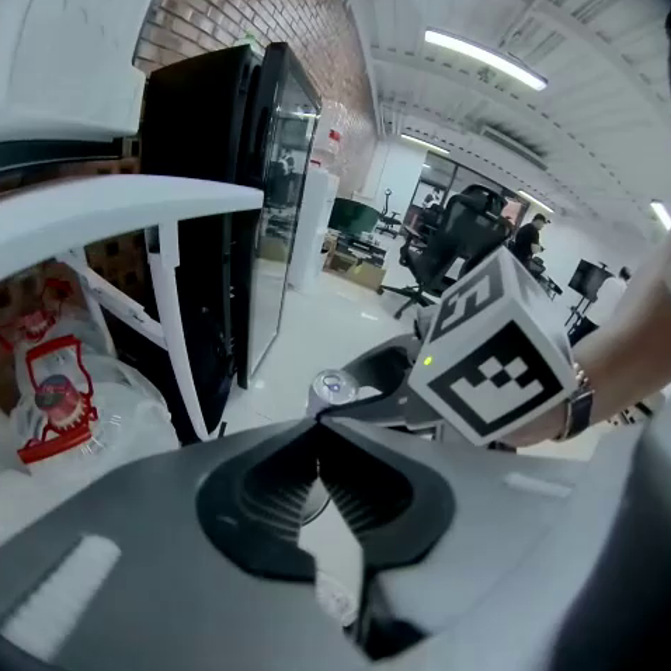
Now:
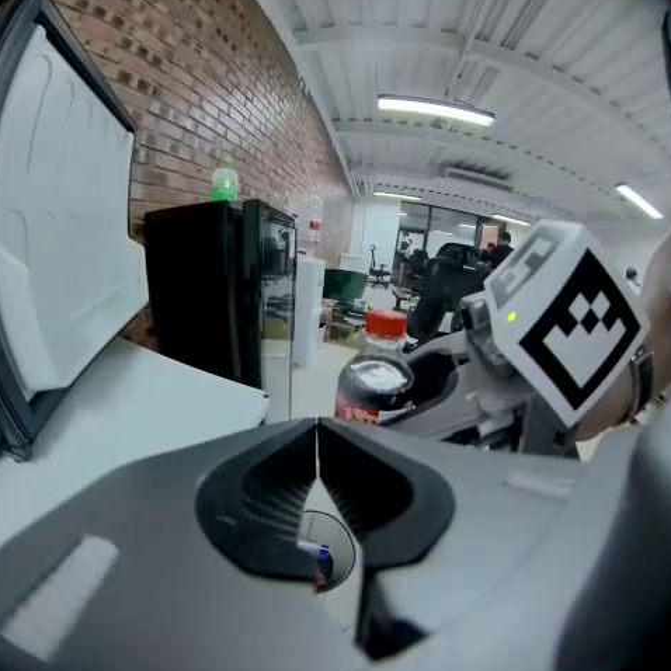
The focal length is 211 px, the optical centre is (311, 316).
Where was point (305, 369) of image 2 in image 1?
[299, 292]
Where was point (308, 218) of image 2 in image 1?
[329, 127]
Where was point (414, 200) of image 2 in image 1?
[442, 152]
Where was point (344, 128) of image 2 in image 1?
[382, 57]
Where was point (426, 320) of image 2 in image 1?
[434, 263]
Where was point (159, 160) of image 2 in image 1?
[177, 26]
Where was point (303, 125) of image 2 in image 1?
[339, 37]
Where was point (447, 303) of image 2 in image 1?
[460, 249]
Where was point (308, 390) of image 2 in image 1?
[300, 315]
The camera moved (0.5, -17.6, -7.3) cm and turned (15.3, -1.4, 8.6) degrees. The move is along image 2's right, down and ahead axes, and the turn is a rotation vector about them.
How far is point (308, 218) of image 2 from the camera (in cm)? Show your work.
In image 1: (329, 127)
Lens distortion: too large to triangulate
Depth by eye ~ 136.4 cm
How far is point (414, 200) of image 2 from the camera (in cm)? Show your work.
In image 1: (442, 152)
Lens distortion: too large to triangulate
Depth by eye ~ 454.6 cm
